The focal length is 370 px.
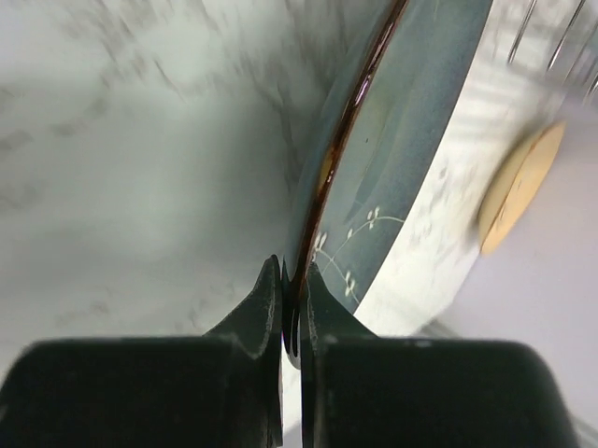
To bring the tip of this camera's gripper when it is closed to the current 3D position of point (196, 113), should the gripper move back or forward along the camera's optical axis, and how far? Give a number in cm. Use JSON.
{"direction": "back", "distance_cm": 2.0}

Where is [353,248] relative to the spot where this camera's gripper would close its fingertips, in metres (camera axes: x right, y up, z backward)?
(0.035, 0.007, -0.063)

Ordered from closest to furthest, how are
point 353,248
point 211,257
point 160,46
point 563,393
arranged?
point 160,46, point 211,257, point 353,248, point 563,393

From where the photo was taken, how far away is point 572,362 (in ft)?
1.857

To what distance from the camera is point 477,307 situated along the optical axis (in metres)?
0.656

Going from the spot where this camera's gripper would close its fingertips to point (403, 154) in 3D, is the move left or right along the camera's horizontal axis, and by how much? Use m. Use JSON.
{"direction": "right", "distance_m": 0.065}

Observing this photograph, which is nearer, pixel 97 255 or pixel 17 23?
pixel 17 23

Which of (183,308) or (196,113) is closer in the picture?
(196,113)

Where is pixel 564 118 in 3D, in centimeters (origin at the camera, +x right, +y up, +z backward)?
(39.5, 15.8, -53.3)

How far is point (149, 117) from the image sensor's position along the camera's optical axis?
118 millimetres

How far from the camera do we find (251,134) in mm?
150

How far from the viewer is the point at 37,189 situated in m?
0.105

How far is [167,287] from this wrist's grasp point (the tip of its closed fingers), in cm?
5.5

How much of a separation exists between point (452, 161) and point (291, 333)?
10.82 inches

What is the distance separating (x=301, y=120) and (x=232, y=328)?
10.8cm

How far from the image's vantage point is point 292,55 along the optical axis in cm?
14.6

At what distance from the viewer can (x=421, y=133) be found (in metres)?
0.225

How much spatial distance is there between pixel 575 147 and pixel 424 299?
1.043ft

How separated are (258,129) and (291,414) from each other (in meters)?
0.268

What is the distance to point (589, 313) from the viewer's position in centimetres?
54.4

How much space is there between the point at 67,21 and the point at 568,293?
68.8cm

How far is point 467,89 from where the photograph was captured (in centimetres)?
27.7

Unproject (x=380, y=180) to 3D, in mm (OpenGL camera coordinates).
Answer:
(47, 25, -207)

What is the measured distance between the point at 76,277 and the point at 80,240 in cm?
1.5

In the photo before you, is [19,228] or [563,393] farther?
[563,393]

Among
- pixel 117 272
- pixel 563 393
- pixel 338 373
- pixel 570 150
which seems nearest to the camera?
pixel 338 373

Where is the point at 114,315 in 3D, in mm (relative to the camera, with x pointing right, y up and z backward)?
(-72, -36, -144)
